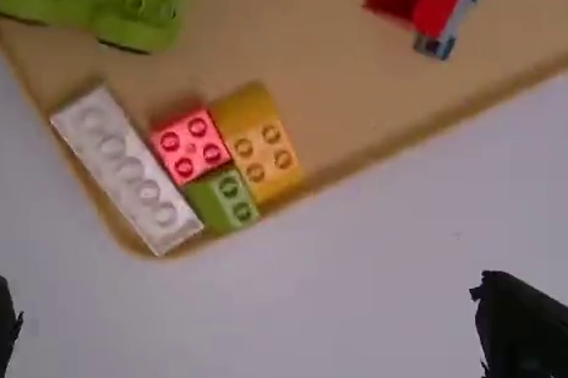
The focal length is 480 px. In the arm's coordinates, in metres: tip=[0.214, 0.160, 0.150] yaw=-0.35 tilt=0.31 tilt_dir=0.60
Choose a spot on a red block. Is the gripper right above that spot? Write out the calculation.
Red block: pixel (190, 146)
Where the gripper would land: (190, 130)
Offset right in the image ~ 0.000 m
Offset up in the image ~ -0.009 m
Image right, in the arm's axes = (cos(yaw), sin(yaw)) = (cos(-0.35), sin(-0.35)) = (0.939, -0.343)
Image up, in the arm's axes = (-sin(yaw), cos(yaw)) = (0.343, 0.939)
Move = offset right * image right + offset up * image up = 0.000 * (0.939, -0.343) + (-0.009) * (0.343, 0.939) = (-0.003, -0.008) m
Goal = tip + move = (0.214, 0.160) + (-0.003, -0.008) = (0.211, 0.152) m
Distance to move = sqrt((-0.003)**2 + (-0.008)**2) = 0.009 m
Lined up (within 0.02 m)? 0.009 < 0.02, so yes
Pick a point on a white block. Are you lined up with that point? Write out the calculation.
White block: pixel (94, 127)
Where the gripper would land: (190, 130)
Offset right in the image ~ -0.050 m
Offset up in the image ~ 0.002 m
Image right, in the arm's axes = (cos(yaw), sin(yaw)) = (cos(-0.35), sin(-0.35)) = (0.939, -0.343)
Image up, in the arm's axes = (-sin(yaw), cos(yaw)) = (0.343, 0.939)
Move = offset right * image right + offset up * image up = -0.050 * (0.939, -0.343) + 0.002 * (0.343, 0.939) = (-0.046, 0.019) m
Goal = tip + move = (0.214, 0.160) + (-0.046, 0.019) = (0.168, 0.179) m
Distance to move = sqrt((-0.046)**2 + 0.019**2) = 0.050 m
Lined up (within 0.02 m)? 0.050 >= 0.02, so no
